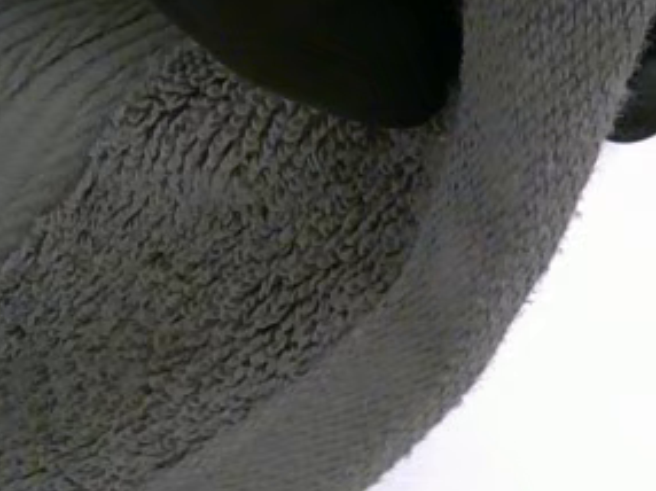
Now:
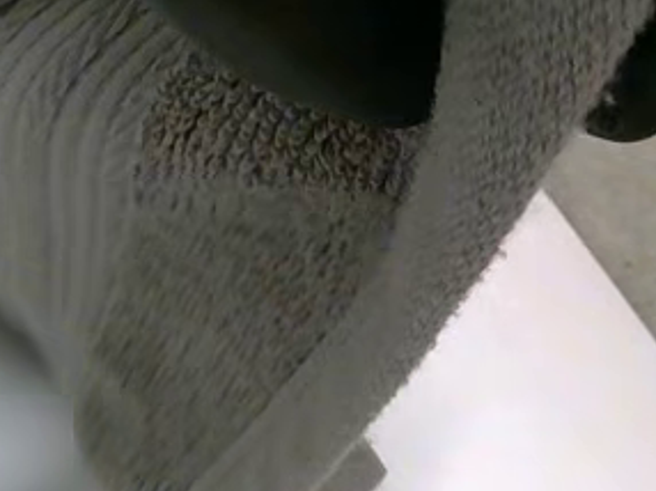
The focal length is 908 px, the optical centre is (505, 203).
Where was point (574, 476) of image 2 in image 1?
out of view
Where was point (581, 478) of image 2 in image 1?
out of view
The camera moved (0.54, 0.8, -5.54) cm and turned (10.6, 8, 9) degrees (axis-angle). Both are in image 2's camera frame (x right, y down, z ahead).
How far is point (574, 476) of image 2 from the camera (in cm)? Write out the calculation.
In image 1: out of view, so can't triangulate
Depth ≈ 50.9 cm
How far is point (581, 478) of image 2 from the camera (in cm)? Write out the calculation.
In image 1: out of view, so can't triangulate
Depth ≈ 51.3 cm
